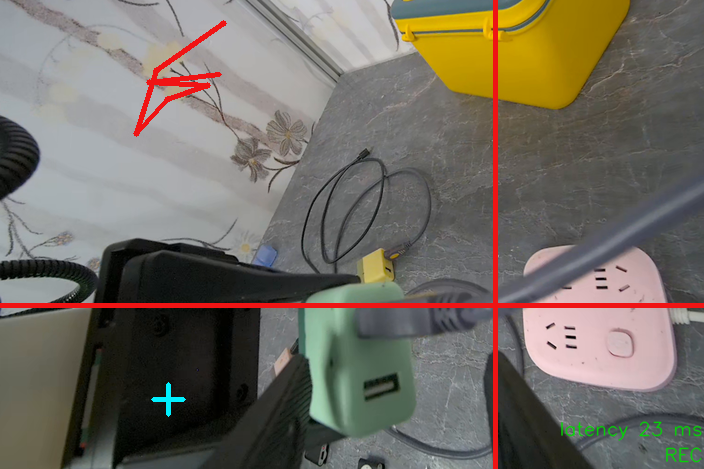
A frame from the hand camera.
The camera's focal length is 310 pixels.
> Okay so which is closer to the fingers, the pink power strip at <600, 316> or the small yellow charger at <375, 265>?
the pink power strip
